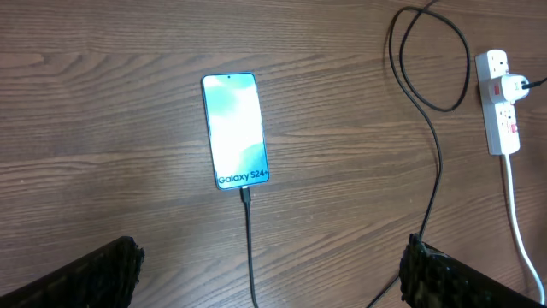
The surface at (499, 51) or the surface at (278, 145), farther from camera? The farther one is the surface at (499, 51).
camera to the surface at (341, 246) longer than camera to the surface at (100, 76)? Yes or no? Yes.
Distance, the surface at (499, 51) to the surface at (100, 76)? Answer in inches. It comes to 27.5 inches.
